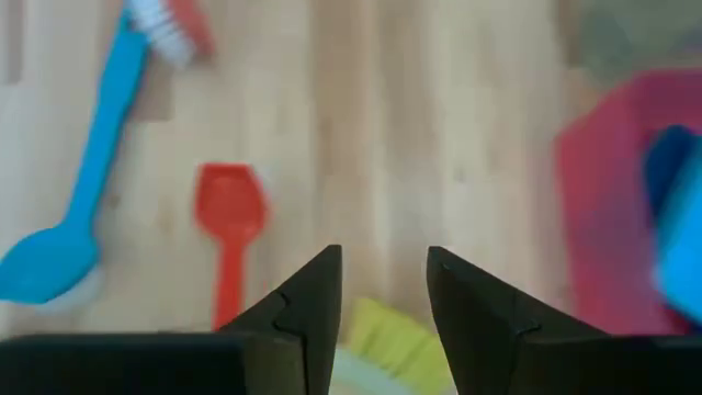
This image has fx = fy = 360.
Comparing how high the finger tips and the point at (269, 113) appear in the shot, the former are lower.
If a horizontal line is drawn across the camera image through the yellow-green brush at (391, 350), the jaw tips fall above it.
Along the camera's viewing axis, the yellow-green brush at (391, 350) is 8.3 inches out.
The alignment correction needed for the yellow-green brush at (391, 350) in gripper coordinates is 0.5 inches right and 4.0 inches down.
